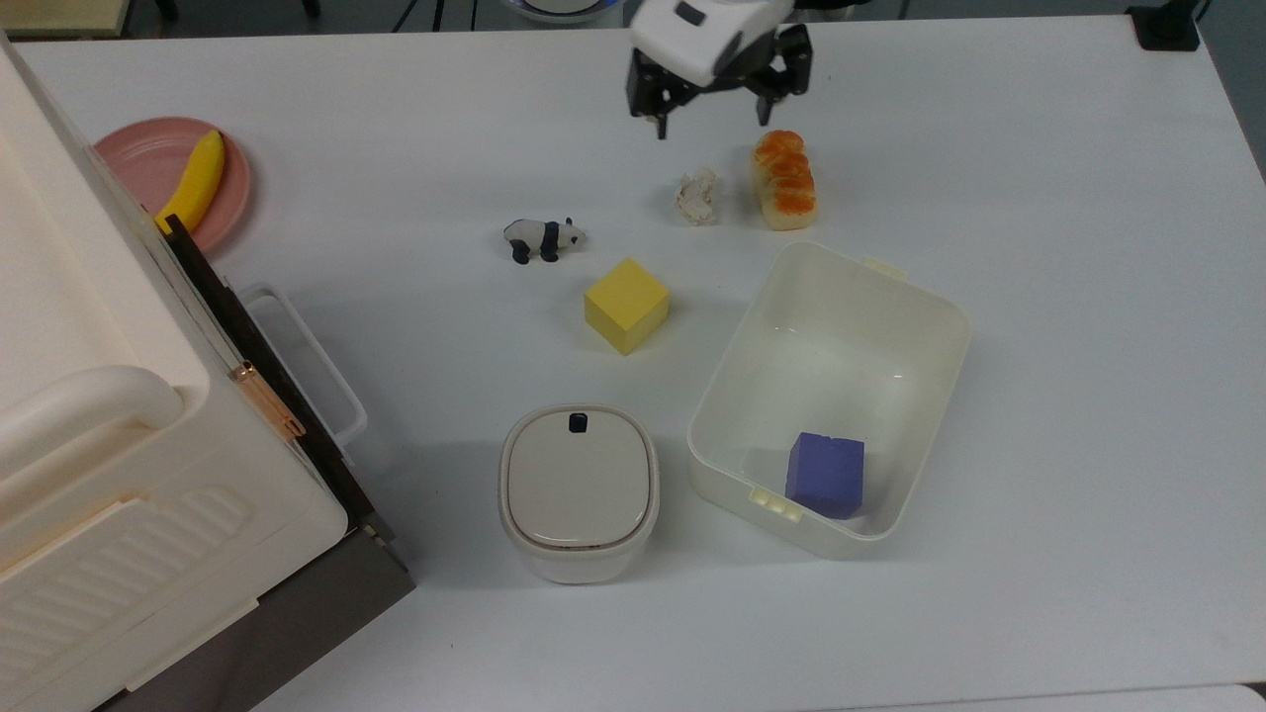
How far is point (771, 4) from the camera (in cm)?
59.3
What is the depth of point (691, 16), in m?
0.585
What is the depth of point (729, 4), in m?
0.580
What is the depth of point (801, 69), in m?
0.717
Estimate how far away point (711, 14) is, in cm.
58.2
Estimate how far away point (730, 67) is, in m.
0.658
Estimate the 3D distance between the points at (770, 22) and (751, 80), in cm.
9.6
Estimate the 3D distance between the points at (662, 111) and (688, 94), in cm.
3.4
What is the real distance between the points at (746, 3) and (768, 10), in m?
0.021
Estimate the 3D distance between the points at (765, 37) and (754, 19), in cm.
5.2
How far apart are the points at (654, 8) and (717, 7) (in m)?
0.042
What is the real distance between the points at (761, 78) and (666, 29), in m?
0.157
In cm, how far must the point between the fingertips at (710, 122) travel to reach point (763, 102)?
5.0
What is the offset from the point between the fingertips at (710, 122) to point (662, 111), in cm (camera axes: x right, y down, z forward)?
-4.5, 0.4, -4.9
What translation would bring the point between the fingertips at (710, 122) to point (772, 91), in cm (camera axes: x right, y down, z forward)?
4.8, -1.2, -5.3
